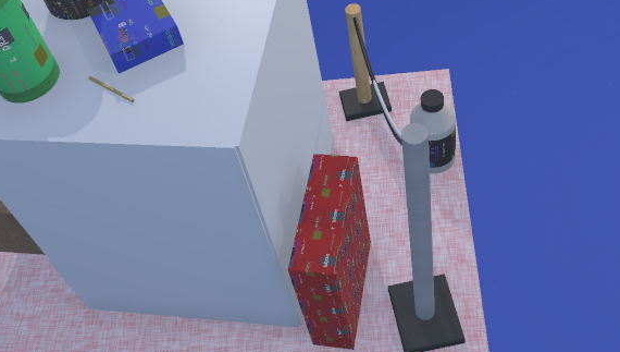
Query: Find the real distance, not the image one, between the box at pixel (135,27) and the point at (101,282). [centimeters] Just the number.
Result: 36.4
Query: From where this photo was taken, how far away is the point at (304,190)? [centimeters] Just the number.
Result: 97.4
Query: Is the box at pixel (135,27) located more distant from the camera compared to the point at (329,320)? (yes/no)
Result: no
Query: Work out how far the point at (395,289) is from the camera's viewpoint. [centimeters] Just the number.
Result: 99.0
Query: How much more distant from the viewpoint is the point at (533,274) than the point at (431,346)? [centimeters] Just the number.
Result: 105.7
